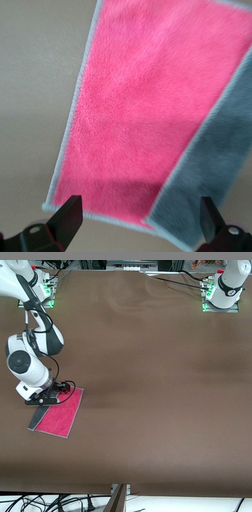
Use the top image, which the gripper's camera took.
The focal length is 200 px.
> Please tell me if, in the camera image, the end effector must shift up or down to be aimed at the towel @ (x=155, y=105). Format: JSON
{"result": "up"}
> How much reach is still needed along the approach axis to get level with the towel @ (x=155, y=105)? (Unit: inches) Format: JSON
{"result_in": 1.7}
> Q: lateral offset of the towel @ (x=155, y=105) from the end effector's fingertips. (Unit: inches) Format: JSON Positive means right.
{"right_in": 0.4}
